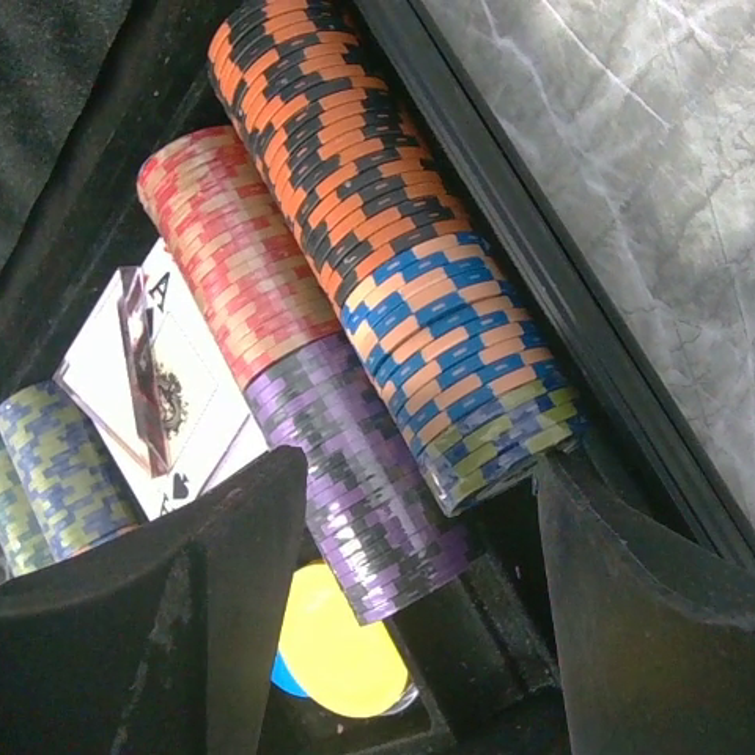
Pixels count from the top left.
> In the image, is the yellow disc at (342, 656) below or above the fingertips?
below
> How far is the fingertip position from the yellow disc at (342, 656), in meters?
0.095 m
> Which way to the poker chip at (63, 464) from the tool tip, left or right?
left
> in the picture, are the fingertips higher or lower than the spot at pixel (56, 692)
higher
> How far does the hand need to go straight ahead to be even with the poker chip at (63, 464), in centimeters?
5.8 cm
